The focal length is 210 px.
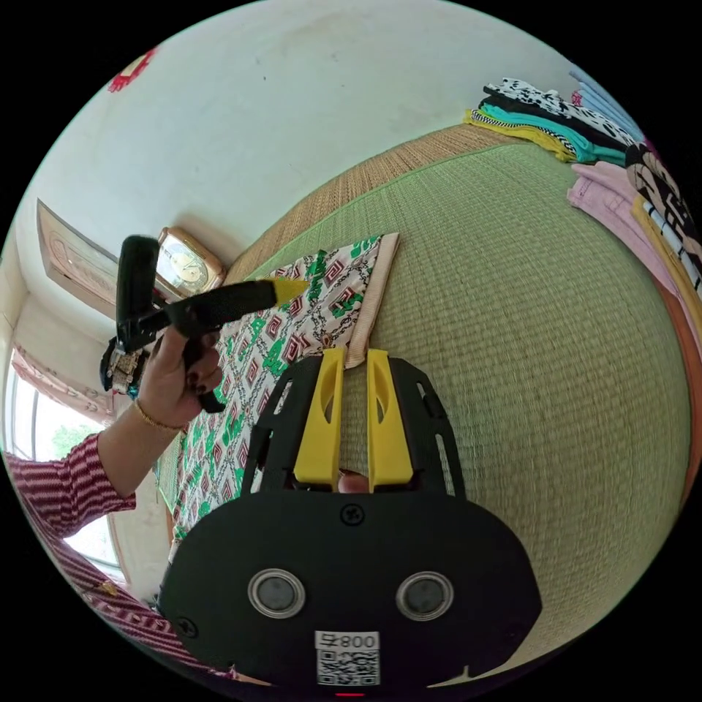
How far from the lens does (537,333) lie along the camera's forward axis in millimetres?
141

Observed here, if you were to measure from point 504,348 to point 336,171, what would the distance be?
2.637 ft

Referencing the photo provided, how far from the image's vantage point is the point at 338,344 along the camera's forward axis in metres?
0.262

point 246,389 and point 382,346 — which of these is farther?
point 246,389

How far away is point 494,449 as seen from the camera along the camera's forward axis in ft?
0.439

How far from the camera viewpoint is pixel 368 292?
0.269 meters

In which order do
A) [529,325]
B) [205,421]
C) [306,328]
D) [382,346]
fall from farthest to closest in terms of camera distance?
1. [205,421]
2. [306,328]
3. [382,346]
4. [529,325]

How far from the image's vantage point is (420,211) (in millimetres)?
281

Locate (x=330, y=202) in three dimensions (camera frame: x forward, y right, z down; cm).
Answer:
(49.2, -7.4, -44.0)

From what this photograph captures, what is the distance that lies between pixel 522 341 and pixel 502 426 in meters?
0.076

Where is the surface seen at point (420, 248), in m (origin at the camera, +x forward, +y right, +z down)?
(0.253, 0.087, -0.150)

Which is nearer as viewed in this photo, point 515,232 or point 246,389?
point 515,232

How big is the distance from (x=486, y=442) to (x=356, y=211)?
469mm

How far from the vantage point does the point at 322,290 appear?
335 millimetres

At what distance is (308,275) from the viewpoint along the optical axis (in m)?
0.381

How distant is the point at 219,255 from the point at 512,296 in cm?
116.9

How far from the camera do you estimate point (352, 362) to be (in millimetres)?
240

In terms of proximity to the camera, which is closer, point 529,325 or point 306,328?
point 529,325

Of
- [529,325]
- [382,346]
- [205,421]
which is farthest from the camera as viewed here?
[205,421]

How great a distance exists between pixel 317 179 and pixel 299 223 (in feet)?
0.792

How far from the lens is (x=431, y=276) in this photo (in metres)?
0.228

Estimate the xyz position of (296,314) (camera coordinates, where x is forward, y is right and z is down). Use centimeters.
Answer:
(34.5, -10.3, -7.5)

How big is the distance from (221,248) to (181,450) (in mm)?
894
